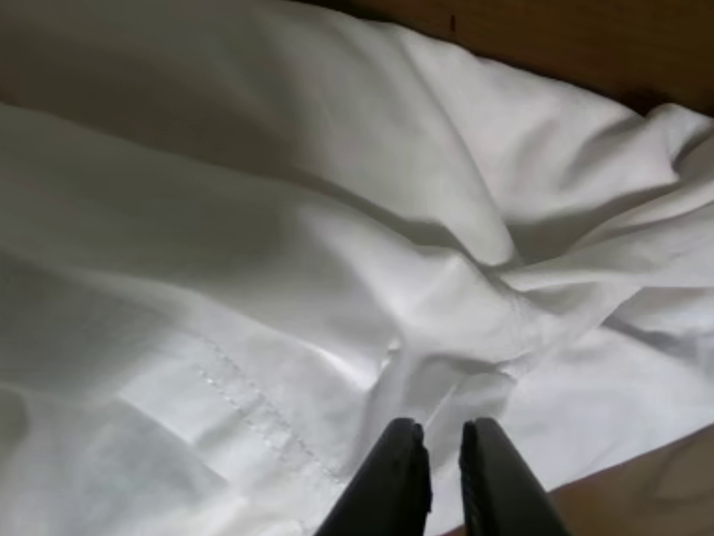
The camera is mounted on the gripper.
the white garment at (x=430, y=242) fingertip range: 9 cm
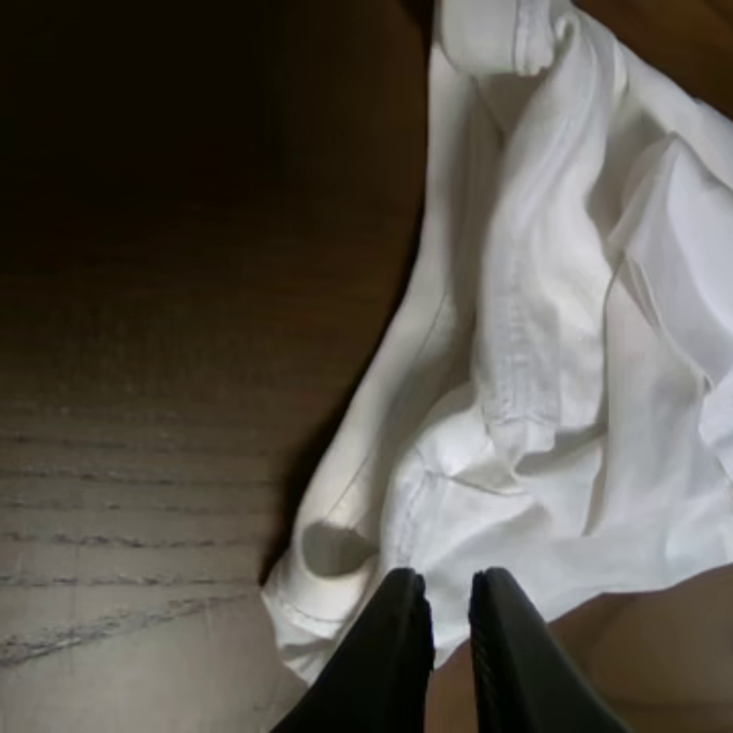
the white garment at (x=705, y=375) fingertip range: 14 cm
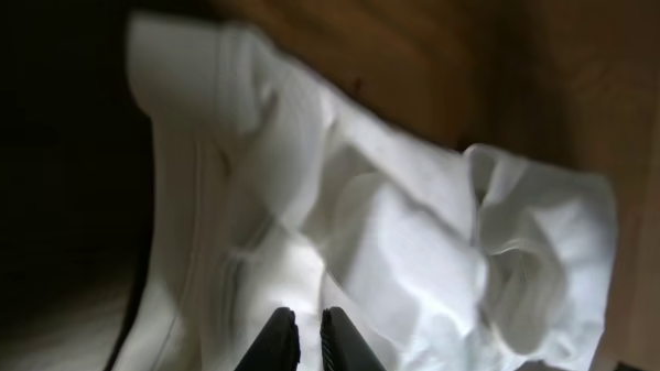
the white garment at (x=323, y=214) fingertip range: 6 cm
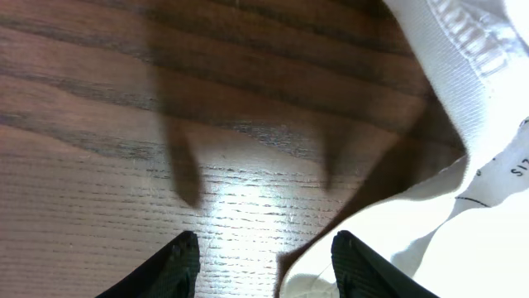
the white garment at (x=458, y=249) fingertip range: 10 cm
